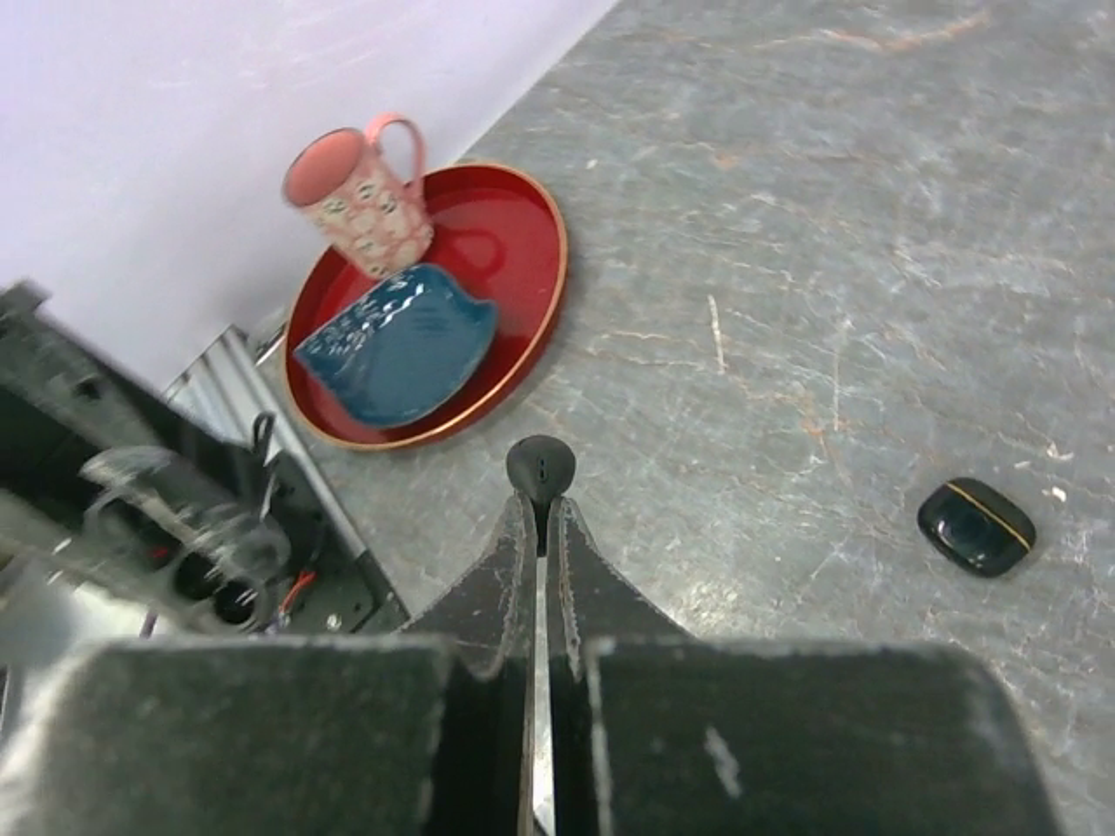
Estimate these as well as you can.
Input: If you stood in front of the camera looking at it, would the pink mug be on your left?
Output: No
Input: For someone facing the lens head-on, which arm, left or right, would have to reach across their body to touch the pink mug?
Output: Left
